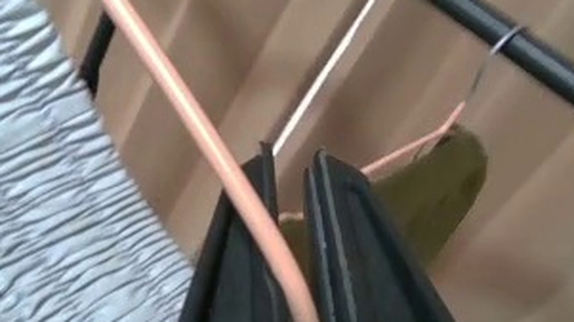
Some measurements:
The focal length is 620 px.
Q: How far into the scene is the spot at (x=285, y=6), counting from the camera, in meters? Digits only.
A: 0.693
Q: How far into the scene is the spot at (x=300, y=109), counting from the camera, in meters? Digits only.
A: 0.725
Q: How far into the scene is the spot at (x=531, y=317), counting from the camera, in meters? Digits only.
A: 0.689
